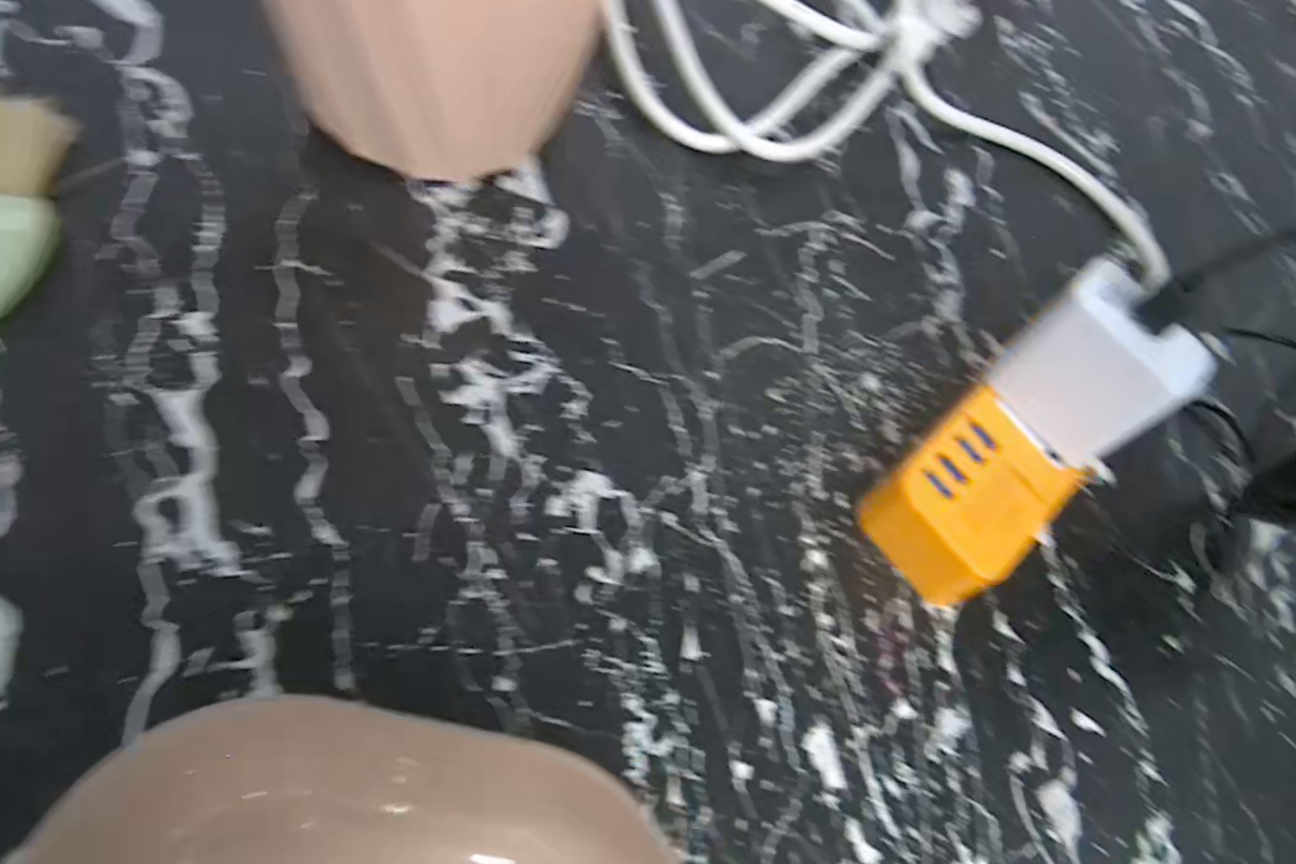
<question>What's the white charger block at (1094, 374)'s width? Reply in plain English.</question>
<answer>A gripper closing on the white charger block at (1094, 374) needs an opening of about 5.2 centimetres.</answer>
